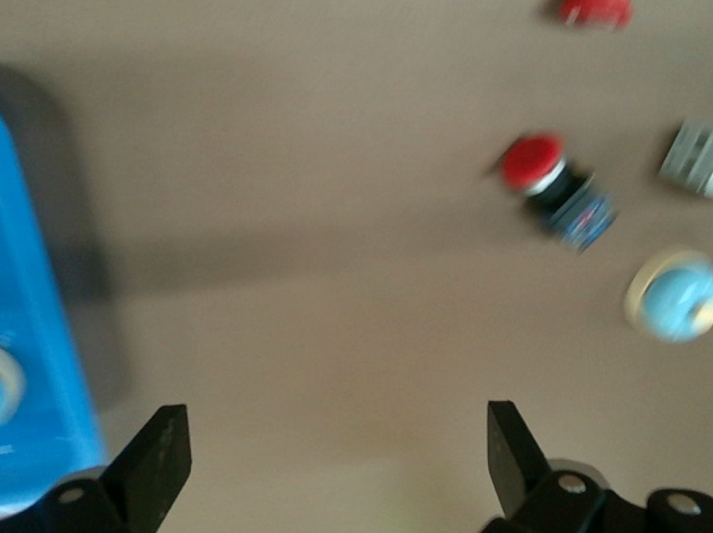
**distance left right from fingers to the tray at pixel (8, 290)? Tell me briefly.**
Should be 19.1 centimeters left.

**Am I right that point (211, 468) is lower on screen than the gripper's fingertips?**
Yes.

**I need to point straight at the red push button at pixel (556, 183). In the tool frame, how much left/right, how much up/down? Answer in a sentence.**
Move 12.5 centimeters right and 6.9 centimeters up.

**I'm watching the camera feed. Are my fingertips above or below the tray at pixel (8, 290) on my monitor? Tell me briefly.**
In the shot, the fingertips are below the tray at pixel (8, 290).

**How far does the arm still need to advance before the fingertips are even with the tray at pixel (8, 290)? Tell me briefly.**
The tray at pixel (8, 290): 12.0 centimeters.

